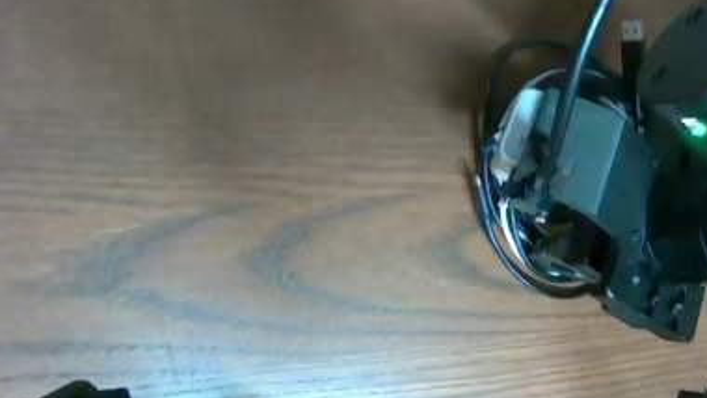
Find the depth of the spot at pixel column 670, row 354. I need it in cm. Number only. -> 40.1
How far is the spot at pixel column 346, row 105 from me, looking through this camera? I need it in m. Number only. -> 0.381
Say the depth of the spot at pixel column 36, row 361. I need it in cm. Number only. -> 34.0
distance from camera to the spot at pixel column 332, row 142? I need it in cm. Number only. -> 37.7
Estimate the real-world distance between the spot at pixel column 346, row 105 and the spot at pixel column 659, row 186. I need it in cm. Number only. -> 19.2
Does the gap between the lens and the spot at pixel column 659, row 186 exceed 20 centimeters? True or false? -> True
